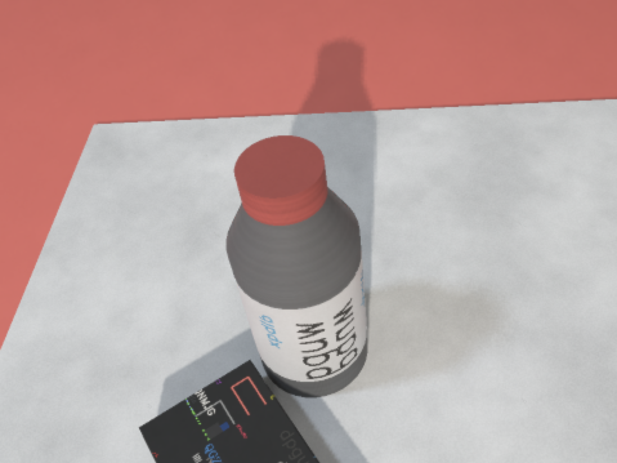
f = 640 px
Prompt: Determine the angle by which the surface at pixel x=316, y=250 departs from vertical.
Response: approx. 27°

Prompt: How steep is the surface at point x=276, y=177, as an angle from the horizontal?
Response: approx. 0°

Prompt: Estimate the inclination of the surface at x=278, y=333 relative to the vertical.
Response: approx. 0°

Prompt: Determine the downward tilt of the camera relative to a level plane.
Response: approx. 49°

